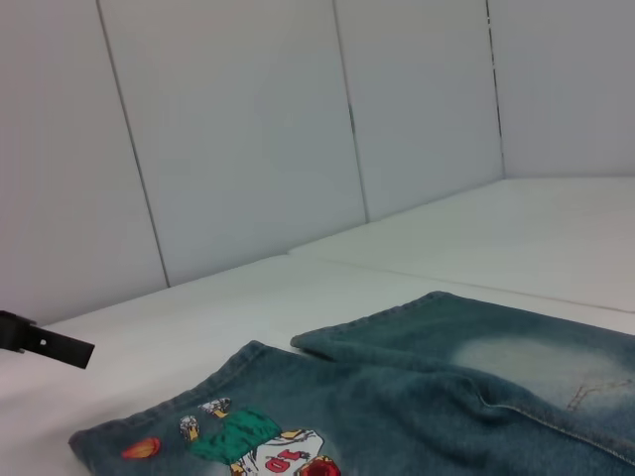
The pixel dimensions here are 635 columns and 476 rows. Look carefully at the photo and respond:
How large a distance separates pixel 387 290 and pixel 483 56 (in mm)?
701

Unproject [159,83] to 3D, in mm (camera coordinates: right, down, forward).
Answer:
(-242, -230, 893)

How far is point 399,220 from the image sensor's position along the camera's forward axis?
1098mm

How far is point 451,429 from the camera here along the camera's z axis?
14.31 inches

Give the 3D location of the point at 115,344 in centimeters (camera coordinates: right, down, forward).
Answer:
(-24.3, 12.3, 70.7)

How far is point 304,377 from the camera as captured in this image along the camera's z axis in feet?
1.663

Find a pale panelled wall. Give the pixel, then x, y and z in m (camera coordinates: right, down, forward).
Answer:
[249, 130], at (-0.120, -0.177, 0.975)

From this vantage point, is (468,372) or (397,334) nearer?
(468,372)

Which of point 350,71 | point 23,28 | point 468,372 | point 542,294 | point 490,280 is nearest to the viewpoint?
point 468,372

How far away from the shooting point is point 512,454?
327 mm

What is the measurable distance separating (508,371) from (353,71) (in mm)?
726

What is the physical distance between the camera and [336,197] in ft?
3.540

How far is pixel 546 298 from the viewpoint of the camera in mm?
604

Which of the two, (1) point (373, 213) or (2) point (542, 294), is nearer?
(2) point (542, 294)

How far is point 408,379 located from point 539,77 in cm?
93.4

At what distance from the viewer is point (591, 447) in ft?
1.017

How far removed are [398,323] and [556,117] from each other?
75.3 centimetres

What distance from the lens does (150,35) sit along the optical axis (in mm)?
878
